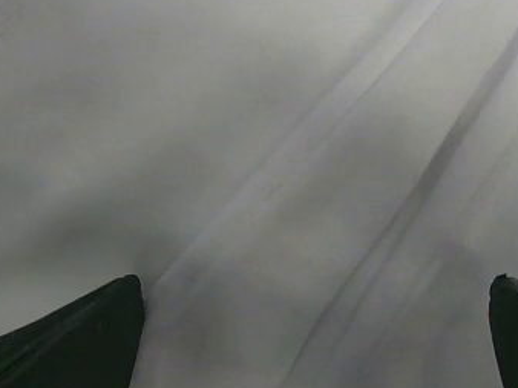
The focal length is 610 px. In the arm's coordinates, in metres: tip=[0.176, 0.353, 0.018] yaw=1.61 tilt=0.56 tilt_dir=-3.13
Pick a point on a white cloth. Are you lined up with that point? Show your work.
White cloth: pixel (316, 88)
Going straight down, the gripper lands at: (314, 284)
Error right in the image ≈ 0.000 m
Error up in the image ≈ 0.049 m
Image right, in the arm's axes = (cos(yaw), sin(yaw)) = (cos(1.61), sin(1.61)) = (-0.039, 0.999)
Image up, in the arm's axes = (-sin(yaw), cos(yaw)) = (-0.999, -0.039)
Move = error right · image right + error up · image up = 0.000 · (-0.039, 0.999) + 0.049 · (-0.999, -0.039) = (-0.049, -0.002) m
Goal = tip + move = (0.176, 0.353) + (-0.049, -0.002) = (0.127, 0.351) m
Length of the move = √((-0.049)² + (-0.002)²) = 0.049 m
Lined up (within 0.02 m)? 0.049 ≥ 0.02, so no
